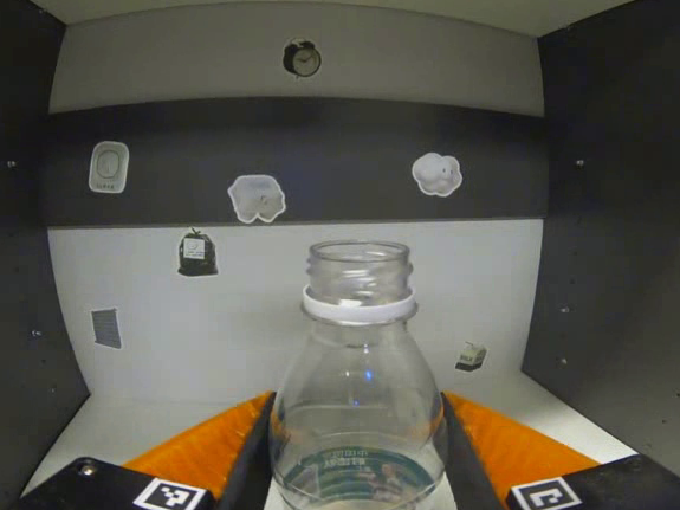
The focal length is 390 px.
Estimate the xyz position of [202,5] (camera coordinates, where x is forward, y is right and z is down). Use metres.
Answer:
(0.250, -0.126, -0.248)

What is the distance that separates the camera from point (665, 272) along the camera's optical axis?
0.645ft

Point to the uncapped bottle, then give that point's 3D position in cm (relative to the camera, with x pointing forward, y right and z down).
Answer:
(361, 427), at (10.9, 0.6, 6.3)

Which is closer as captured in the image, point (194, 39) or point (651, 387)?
point (651, 387)

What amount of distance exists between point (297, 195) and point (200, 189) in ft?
0.263

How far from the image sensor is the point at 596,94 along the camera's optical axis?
244mm

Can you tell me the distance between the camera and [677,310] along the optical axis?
18.3 cm

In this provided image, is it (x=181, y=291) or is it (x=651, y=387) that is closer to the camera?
(x=651, y=387)

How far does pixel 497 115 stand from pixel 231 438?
1.145 feet

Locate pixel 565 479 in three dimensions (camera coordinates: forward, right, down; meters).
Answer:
(0.067, 0.056, 0.066)

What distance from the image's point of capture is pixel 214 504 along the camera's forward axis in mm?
75

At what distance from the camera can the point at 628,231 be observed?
0.768 ft

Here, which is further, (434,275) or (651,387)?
(434,275)

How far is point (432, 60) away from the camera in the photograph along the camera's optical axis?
0.958 ft

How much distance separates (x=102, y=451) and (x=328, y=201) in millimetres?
321

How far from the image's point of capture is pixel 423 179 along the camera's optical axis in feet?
1.028

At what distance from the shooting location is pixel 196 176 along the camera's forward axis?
0.285 m

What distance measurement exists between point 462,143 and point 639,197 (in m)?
0.163
